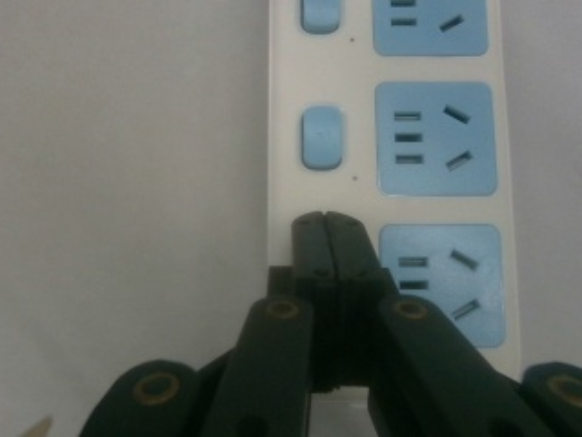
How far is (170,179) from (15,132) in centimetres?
6.1

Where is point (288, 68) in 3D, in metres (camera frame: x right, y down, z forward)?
(-0.001, -0.045, 0.118)

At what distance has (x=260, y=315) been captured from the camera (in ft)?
0.228

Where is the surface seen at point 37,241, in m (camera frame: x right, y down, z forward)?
(-0.091, 0.008, 0.140)

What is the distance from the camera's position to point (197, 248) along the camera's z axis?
0.460ft

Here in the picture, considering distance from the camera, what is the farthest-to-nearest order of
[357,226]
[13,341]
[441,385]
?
[13,341], [357,226], [441,385]

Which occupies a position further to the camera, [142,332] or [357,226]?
[142,332]

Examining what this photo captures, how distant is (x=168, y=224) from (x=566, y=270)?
143 mm

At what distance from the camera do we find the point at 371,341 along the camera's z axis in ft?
0.247

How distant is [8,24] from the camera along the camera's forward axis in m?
0.149

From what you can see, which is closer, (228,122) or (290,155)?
(290,155)

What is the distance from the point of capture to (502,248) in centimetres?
11.1

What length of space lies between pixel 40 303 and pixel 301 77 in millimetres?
118

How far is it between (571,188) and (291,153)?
0.106 meters

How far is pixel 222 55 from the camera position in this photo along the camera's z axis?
148mm

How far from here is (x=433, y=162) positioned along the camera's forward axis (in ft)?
0.373

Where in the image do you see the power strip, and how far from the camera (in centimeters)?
(466,137), 11.5 centimeters

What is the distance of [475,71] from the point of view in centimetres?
11.7
